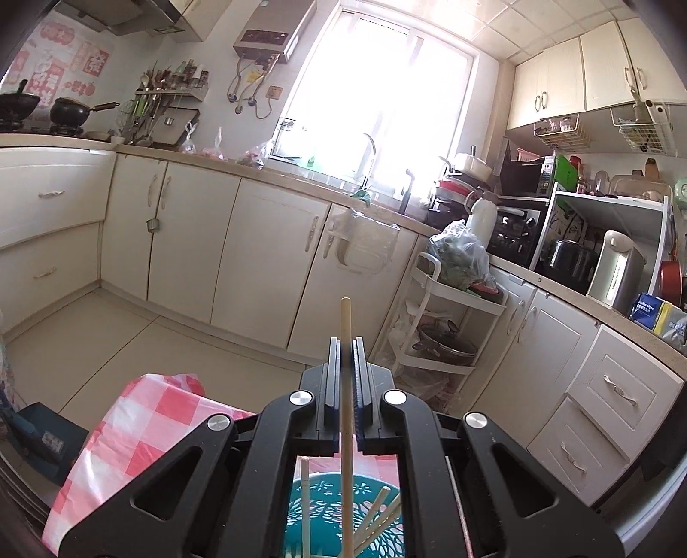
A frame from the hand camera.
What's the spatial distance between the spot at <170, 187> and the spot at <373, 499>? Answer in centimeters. 120.0
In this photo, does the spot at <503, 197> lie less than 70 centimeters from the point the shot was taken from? no
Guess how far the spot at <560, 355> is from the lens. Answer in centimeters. 57.4
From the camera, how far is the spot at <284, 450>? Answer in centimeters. 5.2
